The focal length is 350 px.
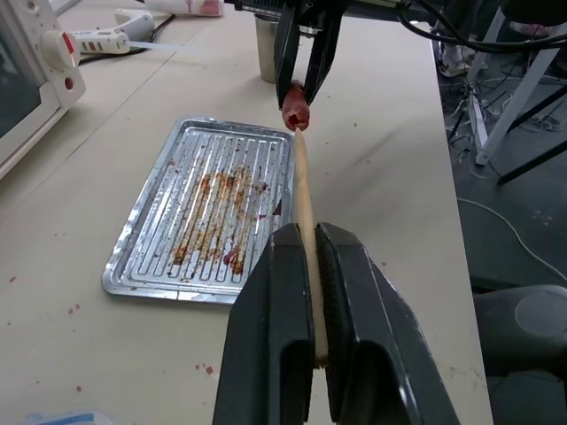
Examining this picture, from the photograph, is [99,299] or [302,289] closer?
[302,289]

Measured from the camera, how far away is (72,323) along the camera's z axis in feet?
0.79

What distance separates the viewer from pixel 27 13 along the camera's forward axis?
0.31 metres

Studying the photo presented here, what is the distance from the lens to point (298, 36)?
23.0 centimetres

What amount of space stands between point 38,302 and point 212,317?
5.03 inches

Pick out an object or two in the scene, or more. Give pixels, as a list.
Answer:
- grey metal cup (267, 48)

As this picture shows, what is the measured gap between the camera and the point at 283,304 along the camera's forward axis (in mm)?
64

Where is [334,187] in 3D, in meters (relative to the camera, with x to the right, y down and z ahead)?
(0.055, -0.029, 0.360)

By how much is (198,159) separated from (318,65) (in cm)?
16.5

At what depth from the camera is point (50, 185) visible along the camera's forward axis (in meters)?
0.34

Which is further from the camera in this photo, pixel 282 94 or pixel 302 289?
pixel 282 94

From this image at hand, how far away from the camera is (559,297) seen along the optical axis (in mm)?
379

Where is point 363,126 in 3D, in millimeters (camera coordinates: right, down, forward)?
(103, -112, 435)

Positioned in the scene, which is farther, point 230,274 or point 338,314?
point 230,274

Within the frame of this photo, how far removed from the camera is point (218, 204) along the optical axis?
0.32 metres

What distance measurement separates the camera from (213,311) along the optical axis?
9.77 inches

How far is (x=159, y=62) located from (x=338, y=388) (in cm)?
57.0

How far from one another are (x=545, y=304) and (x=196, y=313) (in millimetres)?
379
